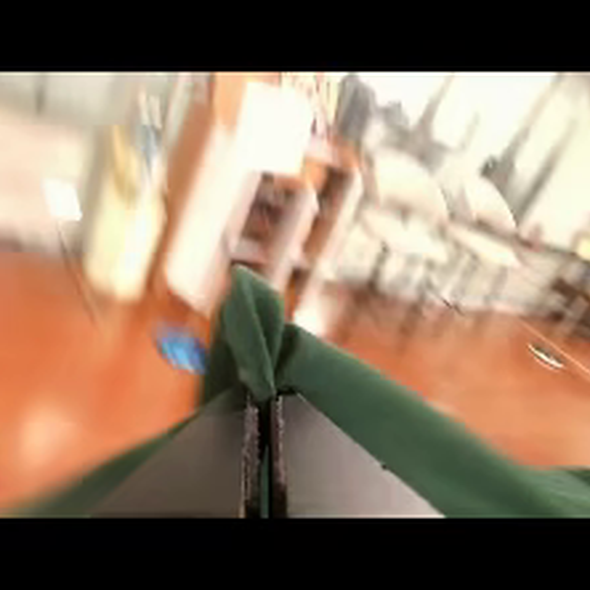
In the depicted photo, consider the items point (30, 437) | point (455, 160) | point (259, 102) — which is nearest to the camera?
point (30, 437)

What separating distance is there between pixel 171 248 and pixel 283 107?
25.18 inches

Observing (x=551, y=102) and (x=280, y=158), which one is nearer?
(x=280, y=158)

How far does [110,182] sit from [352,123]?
1037mm

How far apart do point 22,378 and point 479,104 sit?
2.434m

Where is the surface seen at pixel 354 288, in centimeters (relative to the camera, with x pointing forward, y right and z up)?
(319.4, 29.7, 3.3)

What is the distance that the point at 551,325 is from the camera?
3.957m

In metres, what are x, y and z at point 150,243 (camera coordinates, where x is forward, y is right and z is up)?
(2.331, -0.531, 0.190)

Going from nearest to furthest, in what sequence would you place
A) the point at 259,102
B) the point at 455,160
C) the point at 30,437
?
the point at 30,437 → the point at 259,102 → the point at 455,160

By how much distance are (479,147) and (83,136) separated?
1.935 m

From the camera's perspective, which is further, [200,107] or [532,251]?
[532,251]

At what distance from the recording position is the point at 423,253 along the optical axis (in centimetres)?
296.0

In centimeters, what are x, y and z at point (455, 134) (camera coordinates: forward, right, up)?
(311.0, 77.3, 77.4)

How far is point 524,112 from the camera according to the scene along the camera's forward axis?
10.645 feet

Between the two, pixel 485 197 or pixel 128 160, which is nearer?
pixel 128 160

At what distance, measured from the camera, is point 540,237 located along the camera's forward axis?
3.682m

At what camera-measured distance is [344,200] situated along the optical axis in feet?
8.521

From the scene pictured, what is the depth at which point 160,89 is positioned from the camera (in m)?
2.192

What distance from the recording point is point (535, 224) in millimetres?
3612

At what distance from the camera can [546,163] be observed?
3.465m

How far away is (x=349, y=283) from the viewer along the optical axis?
10.399 feet

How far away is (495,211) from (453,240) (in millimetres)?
370

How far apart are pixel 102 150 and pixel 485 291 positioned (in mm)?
2292
